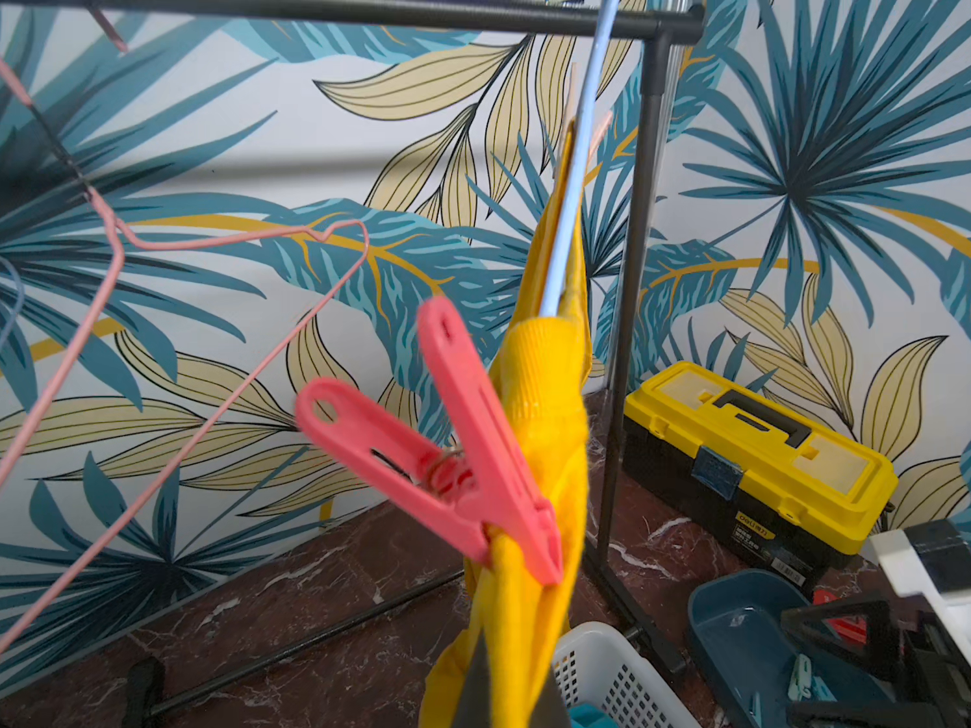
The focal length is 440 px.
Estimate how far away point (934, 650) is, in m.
0.296
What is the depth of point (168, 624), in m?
0.583
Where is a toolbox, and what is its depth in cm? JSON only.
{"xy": [775, 482], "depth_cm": 59.1}
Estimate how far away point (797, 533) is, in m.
0.585
